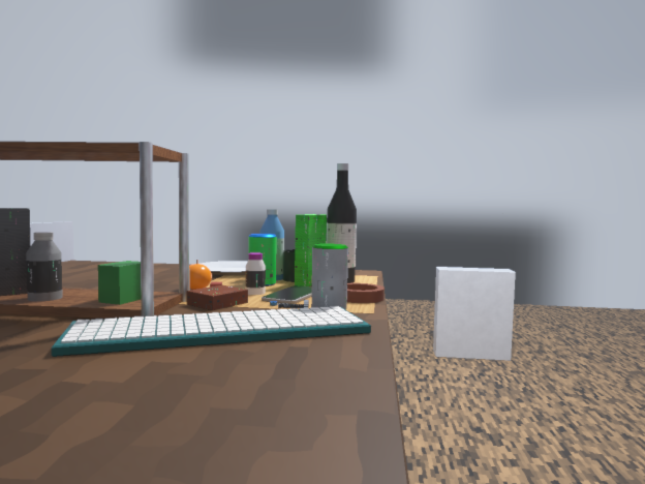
Which is closer to where the photo was taken from, point (378, 376) or the keyboard located at (204, 330)? point (378, 376)
What's the depth of the block located at (119, 282) in this frame? It's about 31.4 inches away.
Tell me the distance from the viewpoint to point (91, 381). Roughly 19.8 inches.
Is point (118, 330) more in the foreground than the box located at (305, 239)? Reply YES or NO. YES
If I'm looking through this camera, how far away is point (614, 480)? That's 75.4 inches.
At what distance from the camera does point (215, 318) appear? Its depth is about 28.5 inches.
How far is point (60, 318) from me, looking through this camera? About 30.4 inches from the camera.
